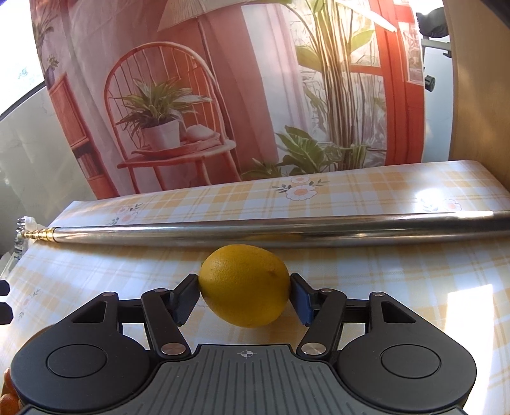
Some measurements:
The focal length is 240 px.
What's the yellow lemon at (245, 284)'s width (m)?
about 0.051 meters
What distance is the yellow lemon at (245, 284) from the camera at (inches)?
about 4.7 inches
